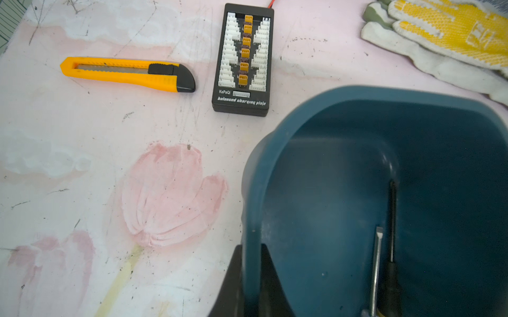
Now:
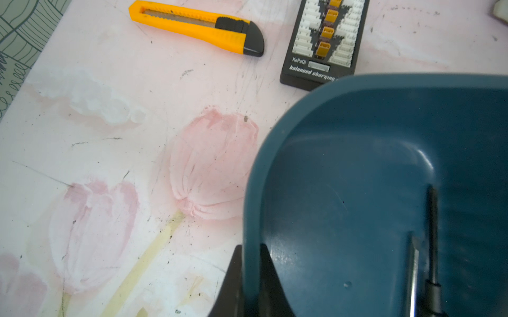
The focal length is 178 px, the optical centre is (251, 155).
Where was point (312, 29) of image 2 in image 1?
[232, 65]
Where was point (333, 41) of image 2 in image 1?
[251, 72]
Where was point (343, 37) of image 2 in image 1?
[257, 68]
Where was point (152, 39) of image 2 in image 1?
[89, 89]
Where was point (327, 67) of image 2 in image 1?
[248, 94]
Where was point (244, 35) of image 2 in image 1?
[175, 77]
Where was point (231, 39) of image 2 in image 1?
[165, 81]
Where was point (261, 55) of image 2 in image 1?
[194, 90]
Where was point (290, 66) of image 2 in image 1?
[218, 98]
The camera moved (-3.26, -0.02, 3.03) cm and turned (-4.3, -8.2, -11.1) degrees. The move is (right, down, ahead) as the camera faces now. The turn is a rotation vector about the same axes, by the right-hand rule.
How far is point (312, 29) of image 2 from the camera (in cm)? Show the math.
In image 1: (232, 65)
Lens distortion: small, but non-square pixels can throw off triangulation
Depth ≈ 18.0 cm
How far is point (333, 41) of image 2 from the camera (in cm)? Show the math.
In image 1: (251, 72)
Lens distortion: small, but non-square pixels can throw off triangulation
Depth ≈ 17.7 cm
